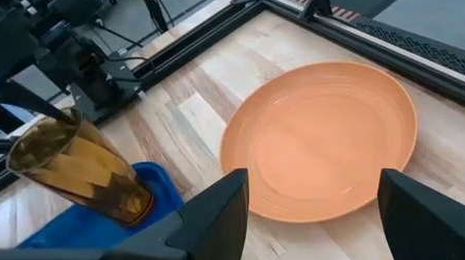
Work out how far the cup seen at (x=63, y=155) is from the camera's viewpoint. 33.9 cm
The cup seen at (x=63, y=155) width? 8.0 cm
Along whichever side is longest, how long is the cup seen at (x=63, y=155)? 16.0 cm
